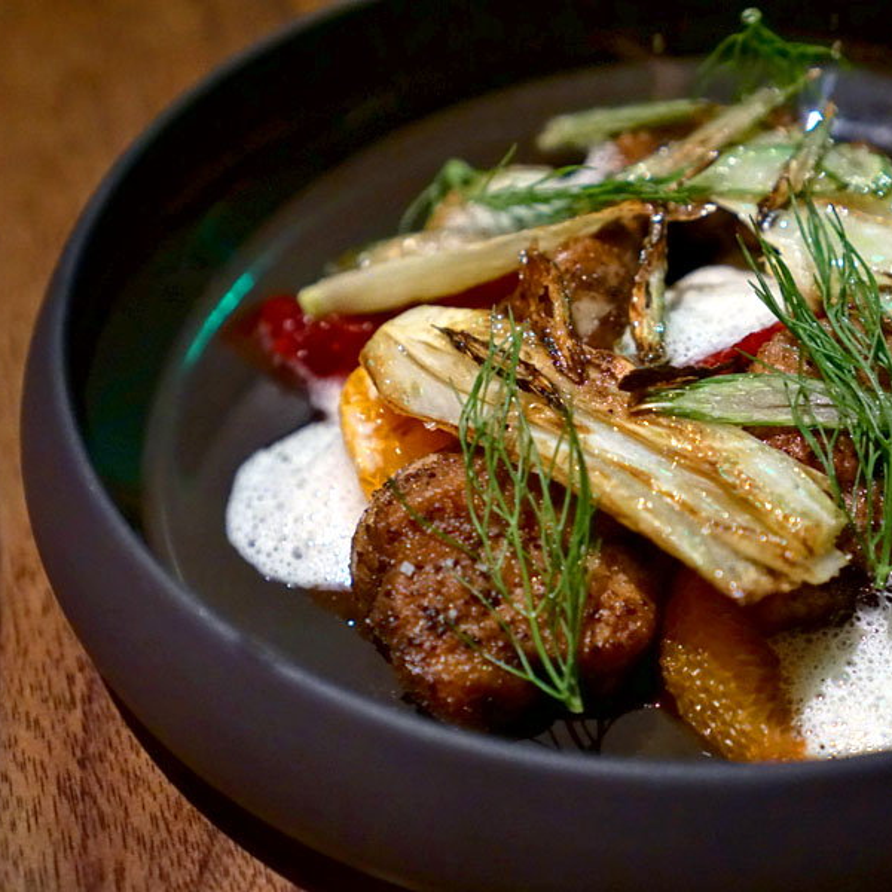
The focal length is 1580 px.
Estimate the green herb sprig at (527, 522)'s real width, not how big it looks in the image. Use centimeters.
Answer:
2.8 cm
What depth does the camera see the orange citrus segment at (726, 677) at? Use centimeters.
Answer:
25.8 cm
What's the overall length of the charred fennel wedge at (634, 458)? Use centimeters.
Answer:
8.5 cm
